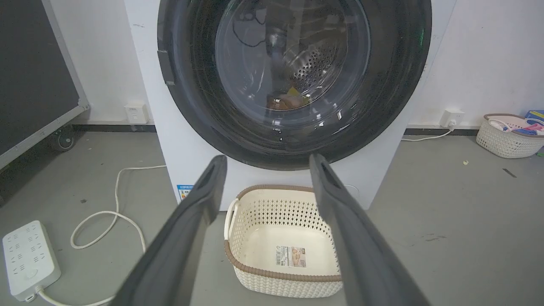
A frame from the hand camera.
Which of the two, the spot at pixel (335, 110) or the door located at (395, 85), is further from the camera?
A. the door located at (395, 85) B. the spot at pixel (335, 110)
B
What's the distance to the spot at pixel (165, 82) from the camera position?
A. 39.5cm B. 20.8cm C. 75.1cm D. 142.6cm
A
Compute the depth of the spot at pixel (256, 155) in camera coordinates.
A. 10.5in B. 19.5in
B
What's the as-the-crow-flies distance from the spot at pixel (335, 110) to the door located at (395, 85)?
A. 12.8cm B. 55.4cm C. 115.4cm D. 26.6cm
A
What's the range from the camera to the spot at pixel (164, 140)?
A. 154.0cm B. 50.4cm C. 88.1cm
B
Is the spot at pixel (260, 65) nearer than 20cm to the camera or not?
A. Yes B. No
B
